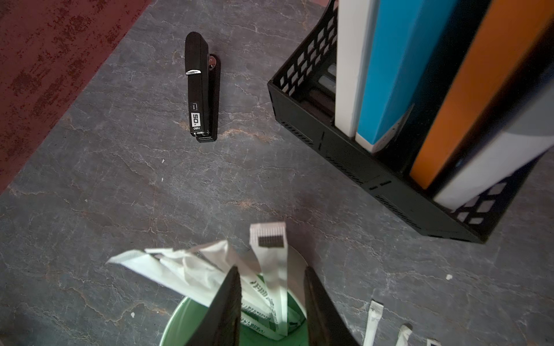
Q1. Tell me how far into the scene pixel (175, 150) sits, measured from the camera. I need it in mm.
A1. I'd estimate 322 mm.

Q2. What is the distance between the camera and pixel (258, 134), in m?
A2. I'd estimate 0.309 m.

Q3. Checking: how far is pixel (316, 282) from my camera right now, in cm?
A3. About 8.3 cm from the camera.

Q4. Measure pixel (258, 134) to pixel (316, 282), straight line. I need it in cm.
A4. approx 24.9 cm

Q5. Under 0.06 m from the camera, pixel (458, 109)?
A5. No

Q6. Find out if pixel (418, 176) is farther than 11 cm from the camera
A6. Yes

